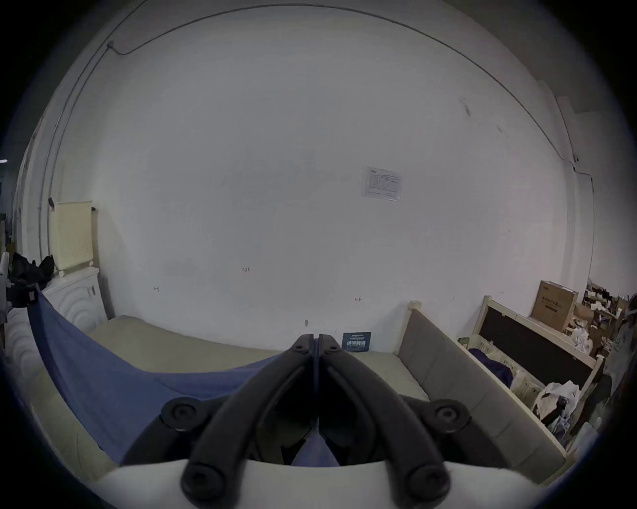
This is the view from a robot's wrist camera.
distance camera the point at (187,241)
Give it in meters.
Somewhere near 0.866 m.
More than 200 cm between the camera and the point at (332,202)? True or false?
False
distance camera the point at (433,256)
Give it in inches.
About 40.2 in from the camera.
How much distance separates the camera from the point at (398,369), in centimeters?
83.7 cm, roughly.
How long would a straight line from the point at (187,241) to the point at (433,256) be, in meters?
It's about 1.430 m.
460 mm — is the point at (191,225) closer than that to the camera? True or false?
False
